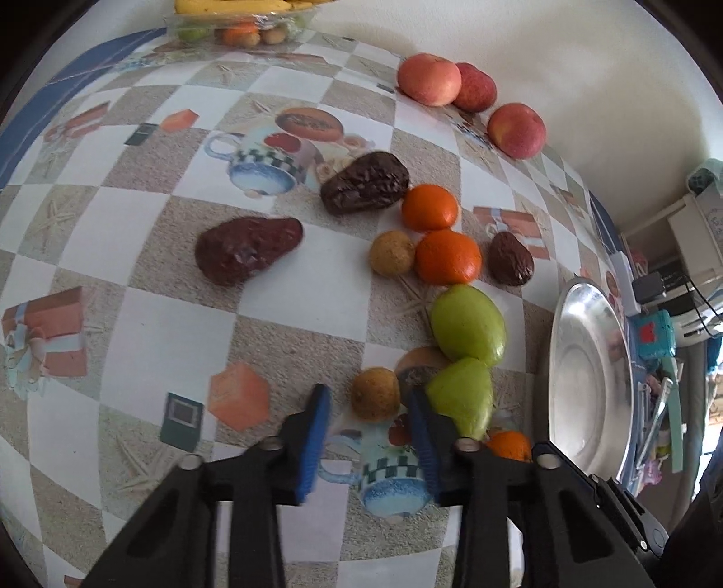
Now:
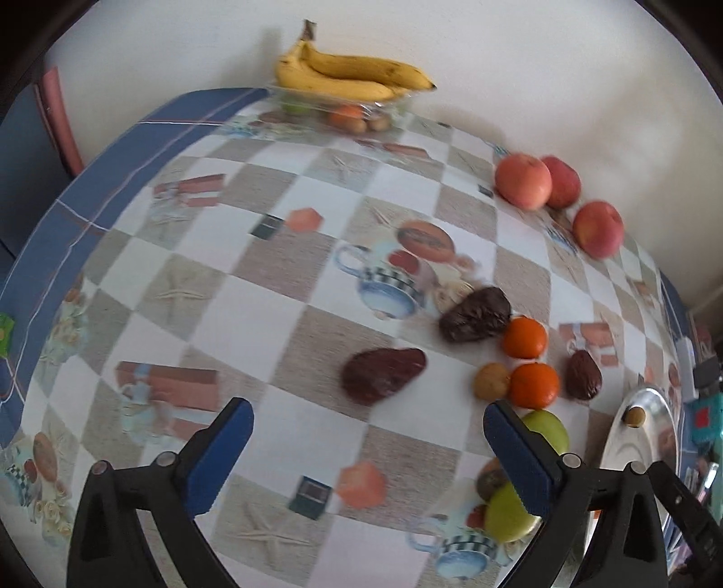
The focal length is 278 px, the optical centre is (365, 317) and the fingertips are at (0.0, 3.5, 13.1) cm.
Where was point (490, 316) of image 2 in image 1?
[381, 178]
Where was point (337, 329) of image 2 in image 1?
[202, 213]
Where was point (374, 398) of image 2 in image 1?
[233, 273]
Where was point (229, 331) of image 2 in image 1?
[93, 241]
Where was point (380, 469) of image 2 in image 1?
[260, 373]
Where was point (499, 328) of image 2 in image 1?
[395, 193]
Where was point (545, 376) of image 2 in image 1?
[461, 243]
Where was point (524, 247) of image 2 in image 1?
[429, 133]
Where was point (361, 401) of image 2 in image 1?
[222, 283]
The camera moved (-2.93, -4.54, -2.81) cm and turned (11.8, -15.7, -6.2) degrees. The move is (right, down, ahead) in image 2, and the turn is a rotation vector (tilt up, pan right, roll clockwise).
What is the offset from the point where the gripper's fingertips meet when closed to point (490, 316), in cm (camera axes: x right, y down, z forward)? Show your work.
Match in image 1: (381, 178)
Lens distortion: too large to triangulate
Estimated depth ≈ 18.1 cm
Right of the camera ≈ 8.8 cm
Down from the camera ≈ -0.1 cm
Offset = (right, down, depth) - fingertips = (8.8, -0.1, 18.1) - (0.0, 3.5, 13.1) = (8.8, -3.6, 5.0) cm
Between the fingers? no
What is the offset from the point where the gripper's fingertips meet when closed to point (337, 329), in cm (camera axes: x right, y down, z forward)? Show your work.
Match in image 1: (202, 213)
Lens distortion: too large to triangulate
Estimated depth ≈ 19.0 cm
Right of the camera = (x - centre x) · depth / focal length = (337 - 365) · 19.0 / 278 = -1.9 cm
Down from the camera = (y - centre y) · depth / focal length = (329 - 317) · 19.0 / 278 = 0.8 cm
Offset = (right, down, depth) - fingertips = (-1.9, 0.8, 19.0) - (0.0, 3.5, 13.1) = (-1.9, -2.7, 5.9) cm
Between the fingers? no
